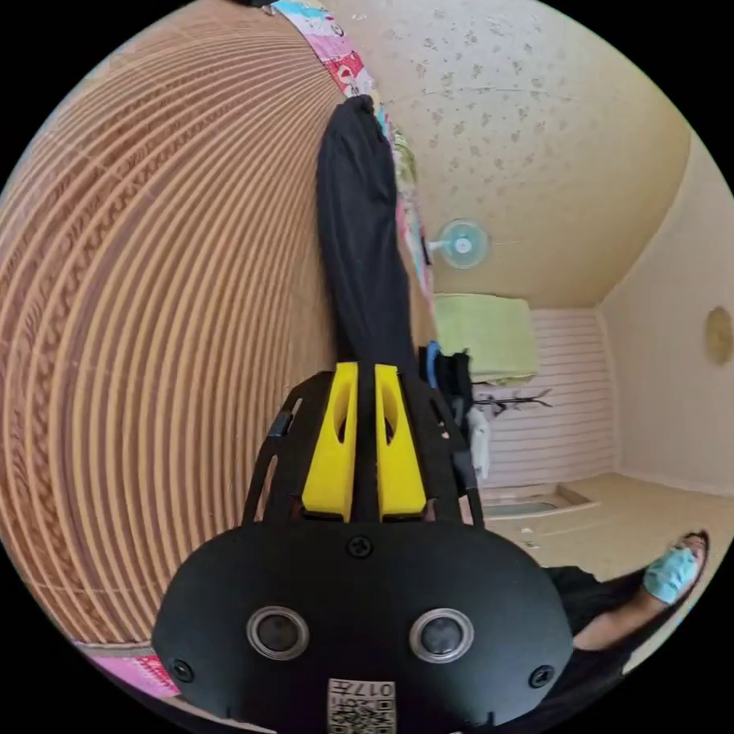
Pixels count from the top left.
Between point (451, 185) and point (463, 358), which is at greater depth?
point (451, 185)

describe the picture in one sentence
A fisheye view from a black gripper with yellow fingers holding a dark cloth item over a slatted brown mat, with a fan, patterned wall and a person wearing a face mask off to the side.

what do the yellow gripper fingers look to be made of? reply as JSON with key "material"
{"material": "plastic"}

Which one is more distant from the lens: the fan near (462, 243) or point (406, 542)?
the fan near (462, 243)

depth of the green cover near (484, 334)
Measure in meters.
2.136 metres

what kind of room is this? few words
looks like a bedroom

